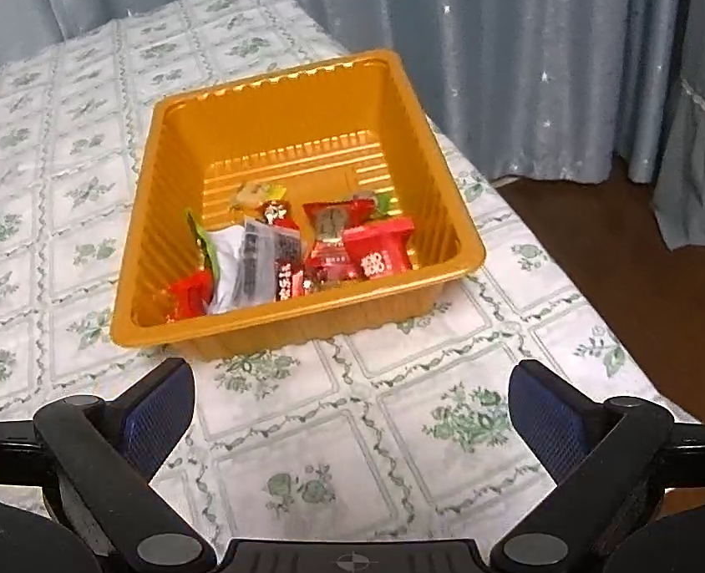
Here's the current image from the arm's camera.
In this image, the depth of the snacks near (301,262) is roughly 40.3 cm.
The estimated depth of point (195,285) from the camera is 38.8 cm.
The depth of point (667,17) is 115.0 cm.
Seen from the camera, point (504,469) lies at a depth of 31.6 cm.
